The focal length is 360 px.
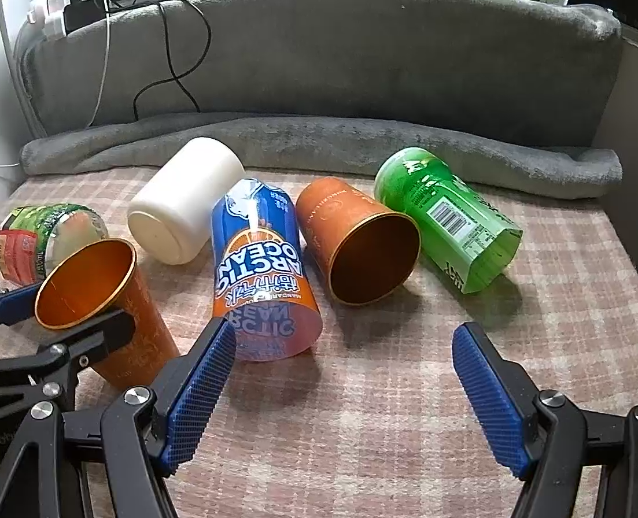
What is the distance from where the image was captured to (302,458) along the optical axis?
0.18 metres

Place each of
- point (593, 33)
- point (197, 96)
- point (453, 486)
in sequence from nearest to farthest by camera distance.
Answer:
1. point (453, 486)
2. point (593, 33)
3. point (197, 96)

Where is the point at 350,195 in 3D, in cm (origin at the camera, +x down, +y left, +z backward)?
(-4.3, -2.2, -24.1)

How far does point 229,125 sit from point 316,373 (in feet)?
0.93

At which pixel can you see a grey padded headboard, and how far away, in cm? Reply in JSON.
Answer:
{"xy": [339, 52], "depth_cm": 31.9}

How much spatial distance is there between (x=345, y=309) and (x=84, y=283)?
176 mm

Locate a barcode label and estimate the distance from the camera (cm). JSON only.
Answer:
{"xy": [446, 219], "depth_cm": 23.2}

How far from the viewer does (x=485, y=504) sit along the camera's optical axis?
144 millimetres

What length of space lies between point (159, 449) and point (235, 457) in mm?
133

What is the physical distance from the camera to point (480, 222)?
217mm

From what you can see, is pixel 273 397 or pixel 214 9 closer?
pixel 273 397

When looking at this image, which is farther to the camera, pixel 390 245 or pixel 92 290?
pixel 390 245

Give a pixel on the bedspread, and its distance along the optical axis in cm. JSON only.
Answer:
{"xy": [368, 445], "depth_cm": 17.9}

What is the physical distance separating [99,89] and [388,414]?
0.51 metres

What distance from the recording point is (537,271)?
257mm

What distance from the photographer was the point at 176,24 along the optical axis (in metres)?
0.31

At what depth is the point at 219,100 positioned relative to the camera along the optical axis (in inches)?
14.93

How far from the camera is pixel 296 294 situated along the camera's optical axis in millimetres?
191

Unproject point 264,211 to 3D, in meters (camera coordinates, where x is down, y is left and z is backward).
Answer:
(-0.031, 0.037, -0.234)

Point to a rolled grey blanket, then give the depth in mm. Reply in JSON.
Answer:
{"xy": [315, 144], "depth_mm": 353}

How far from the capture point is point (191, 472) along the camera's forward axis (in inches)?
6.69
